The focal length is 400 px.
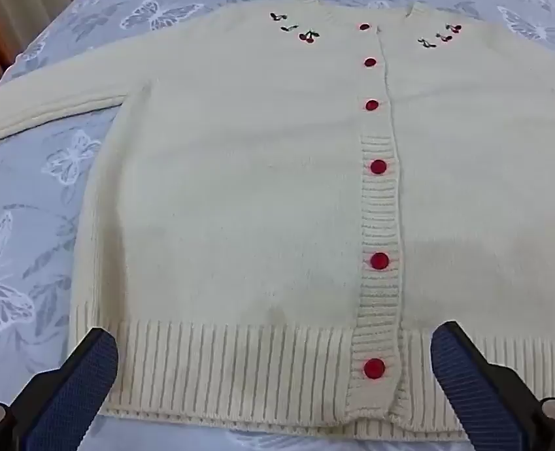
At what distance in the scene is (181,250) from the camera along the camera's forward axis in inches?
11.43

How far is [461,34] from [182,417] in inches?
20.73

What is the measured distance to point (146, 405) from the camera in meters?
0.23

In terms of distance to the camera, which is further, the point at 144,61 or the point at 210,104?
the point at 144,61

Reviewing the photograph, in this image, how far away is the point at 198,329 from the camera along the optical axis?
25.5 cm

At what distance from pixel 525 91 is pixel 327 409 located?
38.8cm

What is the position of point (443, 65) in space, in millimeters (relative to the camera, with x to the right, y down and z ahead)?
(190, -181, 405)

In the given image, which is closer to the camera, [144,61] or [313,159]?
[313,159]

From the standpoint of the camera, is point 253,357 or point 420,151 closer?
point 253,357

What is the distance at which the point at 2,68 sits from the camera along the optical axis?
104.2 cm

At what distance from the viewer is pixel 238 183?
31.7cm

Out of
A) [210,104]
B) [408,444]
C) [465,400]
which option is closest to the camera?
[465,400]

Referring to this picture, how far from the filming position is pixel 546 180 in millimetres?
298

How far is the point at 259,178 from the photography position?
0.32 metres

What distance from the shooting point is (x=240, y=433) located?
223 millimetres

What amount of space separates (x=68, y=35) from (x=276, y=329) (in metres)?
0.60

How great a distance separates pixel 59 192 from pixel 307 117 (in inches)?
9.61

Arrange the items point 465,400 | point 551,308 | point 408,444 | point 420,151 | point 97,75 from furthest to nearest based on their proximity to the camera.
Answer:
1. point 97,75
2. point 420,151
3. point 551,308
4. point 408,444
5. point 465,400

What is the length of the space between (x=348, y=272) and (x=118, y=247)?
172mm

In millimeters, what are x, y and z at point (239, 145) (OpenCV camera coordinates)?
(-33, -69, 341)

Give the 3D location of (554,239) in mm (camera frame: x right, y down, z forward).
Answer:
(220, 13, 265)

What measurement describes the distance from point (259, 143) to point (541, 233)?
0.812ft

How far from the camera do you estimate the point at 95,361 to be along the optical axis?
94mm
